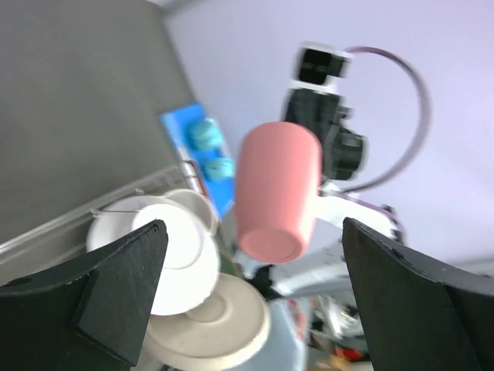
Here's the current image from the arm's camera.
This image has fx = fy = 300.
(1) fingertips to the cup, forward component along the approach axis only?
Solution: 59 millimeters
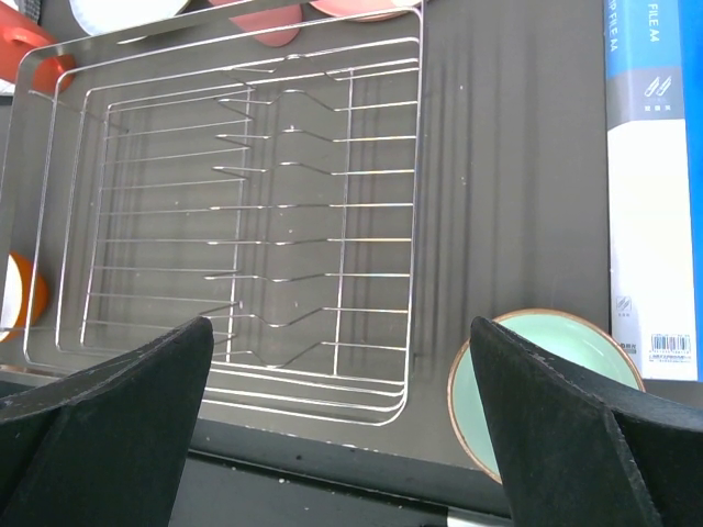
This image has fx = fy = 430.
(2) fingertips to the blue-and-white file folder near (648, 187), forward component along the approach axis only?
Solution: 166 millimeters
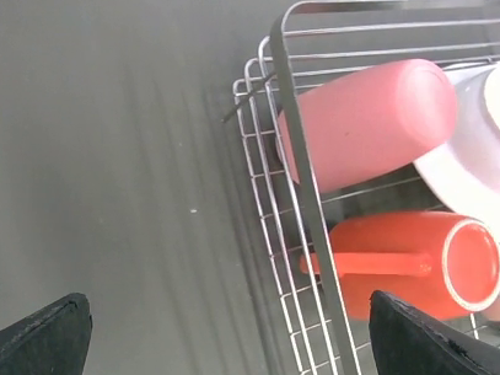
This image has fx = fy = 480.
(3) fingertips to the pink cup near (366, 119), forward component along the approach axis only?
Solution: 159 millimeters
